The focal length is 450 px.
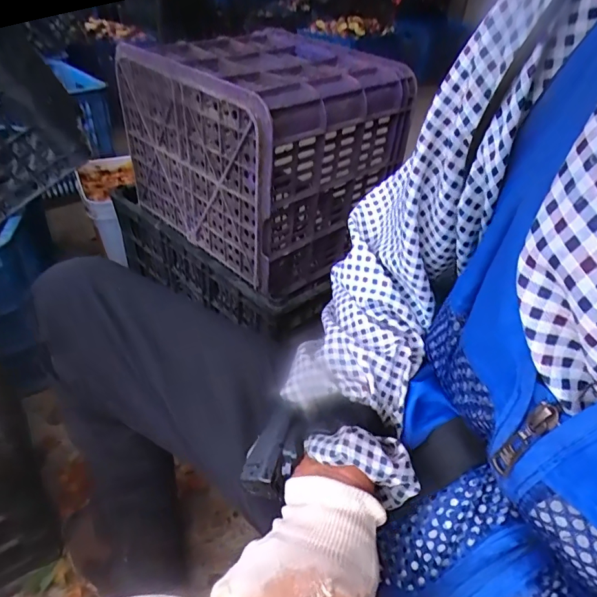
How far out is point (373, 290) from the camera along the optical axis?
34.2 cm

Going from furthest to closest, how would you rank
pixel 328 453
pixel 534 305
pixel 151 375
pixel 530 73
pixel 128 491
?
1. pixel 128 491
2. pixel 151 375
3. pixel 328 453
4. pixel 530 73
5. pixel 534 305

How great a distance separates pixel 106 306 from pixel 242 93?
1.020ft

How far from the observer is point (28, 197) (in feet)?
2.288

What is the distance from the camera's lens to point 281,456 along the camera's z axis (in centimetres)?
31.5

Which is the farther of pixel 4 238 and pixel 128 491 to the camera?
pixel 4 238

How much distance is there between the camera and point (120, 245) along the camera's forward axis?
1.074 m

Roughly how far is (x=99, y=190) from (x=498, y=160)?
979mm

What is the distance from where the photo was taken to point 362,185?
735 millimetres

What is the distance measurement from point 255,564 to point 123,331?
0.834ft

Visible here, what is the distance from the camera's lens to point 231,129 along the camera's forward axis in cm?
55.8

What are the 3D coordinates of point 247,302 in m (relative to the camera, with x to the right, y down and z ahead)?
(-0.077, 0.006, 0.679)

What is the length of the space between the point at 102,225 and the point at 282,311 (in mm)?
563

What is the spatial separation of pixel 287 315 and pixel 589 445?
0.499 meters

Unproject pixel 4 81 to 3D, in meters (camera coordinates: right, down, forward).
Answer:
(-0.396, -0.293, 0.606)

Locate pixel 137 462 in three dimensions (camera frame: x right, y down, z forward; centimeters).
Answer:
(-17.1, 17.3, 47.5)

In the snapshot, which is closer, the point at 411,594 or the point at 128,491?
the point at 411,594

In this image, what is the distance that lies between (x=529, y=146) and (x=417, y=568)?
247mm

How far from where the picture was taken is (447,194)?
10.90 inches

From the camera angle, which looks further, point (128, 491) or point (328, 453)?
point (128, 491)

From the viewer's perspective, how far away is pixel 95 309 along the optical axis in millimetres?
415

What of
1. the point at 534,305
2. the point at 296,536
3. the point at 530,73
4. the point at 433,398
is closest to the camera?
the point at 534,305

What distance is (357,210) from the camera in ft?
1.282
